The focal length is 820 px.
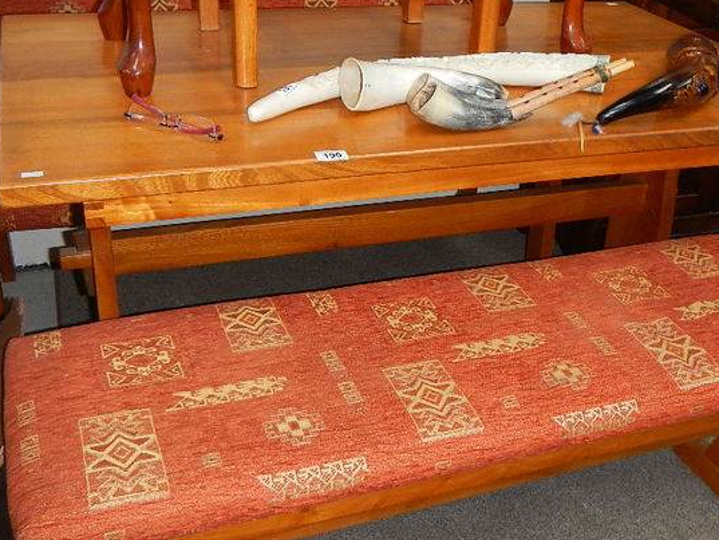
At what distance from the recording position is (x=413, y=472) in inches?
39.6

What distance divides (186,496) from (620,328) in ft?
2.23

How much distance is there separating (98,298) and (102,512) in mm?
478

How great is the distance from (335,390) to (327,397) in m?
0.02

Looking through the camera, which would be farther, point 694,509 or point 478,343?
point 694,509

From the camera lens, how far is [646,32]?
1.60m

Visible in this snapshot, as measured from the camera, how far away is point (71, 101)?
3.85 feet

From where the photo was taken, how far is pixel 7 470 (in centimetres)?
98

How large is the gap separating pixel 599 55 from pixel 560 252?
113 cm

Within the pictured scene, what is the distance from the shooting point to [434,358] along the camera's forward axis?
1155 millimetres

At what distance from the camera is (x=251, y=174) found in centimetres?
104

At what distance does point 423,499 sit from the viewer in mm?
1082

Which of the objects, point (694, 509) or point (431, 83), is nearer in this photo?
point (431, 83)

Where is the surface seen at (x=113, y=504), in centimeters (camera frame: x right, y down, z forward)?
(-27, 26, 92)

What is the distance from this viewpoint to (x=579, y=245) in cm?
235

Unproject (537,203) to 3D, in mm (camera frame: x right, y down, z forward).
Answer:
(373, -140, 1711)

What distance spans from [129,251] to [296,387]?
493 millimetres

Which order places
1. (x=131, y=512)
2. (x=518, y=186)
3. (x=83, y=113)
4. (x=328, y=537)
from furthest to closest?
1. (x=518, y=186)
2. (x=328, y=537)
3. (x=83, y=113)
4. (x=131, y=512)

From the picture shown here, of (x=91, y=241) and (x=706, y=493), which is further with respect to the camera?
(x=706, y=493)

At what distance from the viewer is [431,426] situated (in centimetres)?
104

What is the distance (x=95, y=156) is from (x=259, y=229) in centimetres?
53

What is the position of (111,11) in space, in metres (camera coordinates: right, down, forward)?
(-0.40, -0.42, 1.36)

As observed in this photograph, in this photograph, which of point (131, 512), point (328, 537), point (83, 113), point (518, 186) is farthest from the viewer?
point (518, 186)
